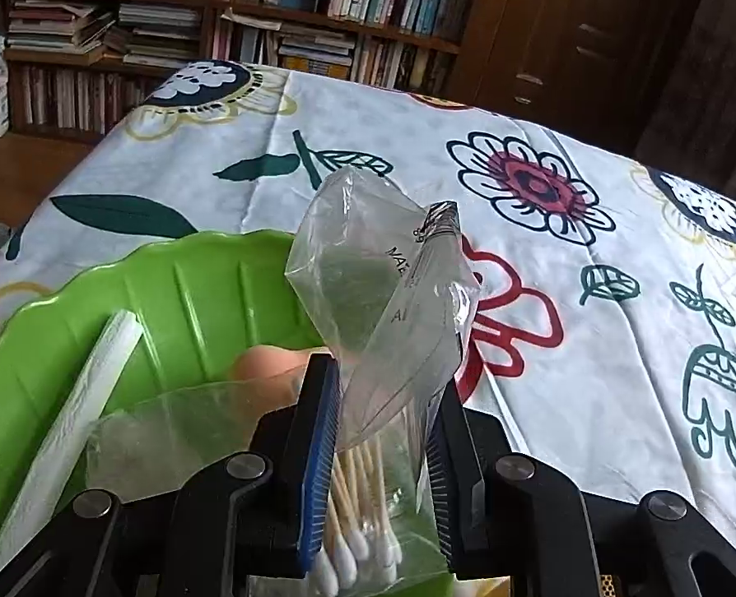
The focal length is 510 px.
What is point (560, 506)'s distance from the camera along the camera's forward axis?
6.7 centimetres

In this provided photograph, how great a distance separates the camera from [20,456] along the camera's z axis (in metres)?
0.146

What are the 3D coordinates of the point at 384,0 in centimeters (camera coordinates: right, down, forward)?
(4.6, -89.3, 133.5)

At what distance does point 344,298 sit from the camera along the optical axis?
124 mm

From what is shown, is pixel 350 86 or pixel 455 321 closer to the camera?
pixel 455 321

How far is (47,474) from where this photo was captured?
0.136 meters

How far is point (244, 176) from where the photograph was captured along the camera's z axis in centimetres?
32.8

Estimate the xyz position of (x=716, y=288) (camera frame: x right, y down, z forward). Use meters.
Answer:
(0.304, 0.000, 0.367)

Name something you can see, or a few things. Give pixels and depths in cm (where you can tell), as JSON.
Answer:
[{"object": "clear plastic bag", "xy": [388, 293]}, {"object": "white strip", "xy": [62, 437], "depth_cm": 14.7}, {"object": "green plate", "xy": [13, 404], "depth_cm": 14.9}, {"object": "pink toy", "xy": [264, 363], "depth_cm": 18.2}]

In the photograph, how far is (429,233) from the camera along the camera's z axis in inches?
4.66

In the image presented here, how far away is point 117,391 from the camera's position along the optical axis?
0.186 metres

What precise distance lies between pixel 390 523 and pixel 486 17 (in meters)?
1.718

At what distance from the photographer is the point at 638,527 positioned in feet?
0.213

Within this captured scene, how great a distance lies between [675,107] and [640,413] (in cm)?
164.6

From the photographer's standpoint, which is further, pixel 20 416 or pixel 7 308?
pixel 7 308

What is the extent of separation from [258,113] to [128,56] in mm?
1368

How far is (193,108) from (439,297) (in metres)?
0.357
